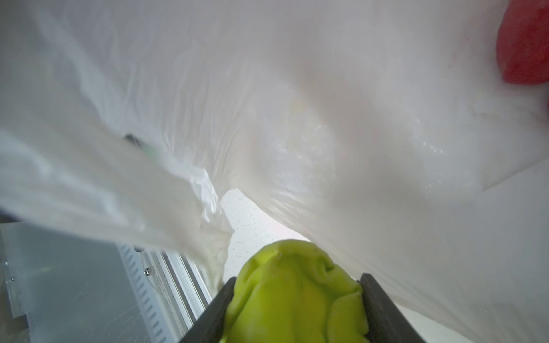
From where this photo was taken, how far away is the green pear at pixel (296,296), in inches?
The depth is 2.7 in.

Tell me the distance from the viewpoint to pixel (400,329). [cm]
Roughly 6.1 cm.

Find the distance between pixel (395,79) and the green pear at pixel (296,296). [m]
0.166 m or so.

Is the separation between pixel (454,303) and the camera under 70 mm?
No.

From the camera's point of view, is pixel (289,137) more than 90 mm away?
Yes.

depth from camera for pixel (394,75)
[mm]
It's about 156 mm away.

